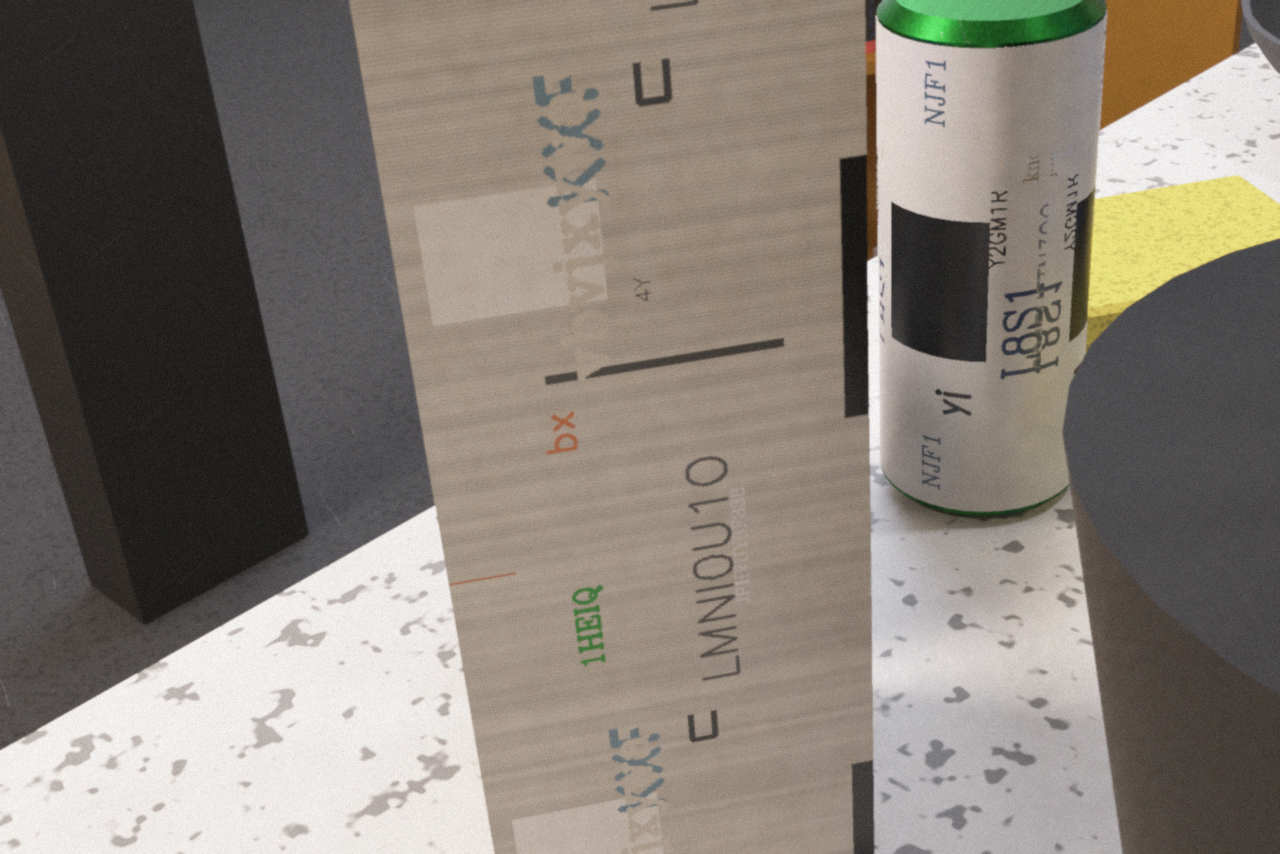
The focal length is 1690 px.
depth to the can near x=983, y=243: 40 centimetres
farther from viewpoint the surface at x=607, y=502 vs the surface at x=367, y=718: The surface at x=367, y=718
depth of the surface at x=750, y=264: 25 centimetres
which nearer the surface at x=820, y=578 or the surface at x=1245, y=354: The surface at x=1245, y=354
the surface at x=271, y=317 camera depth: 234 centimetres
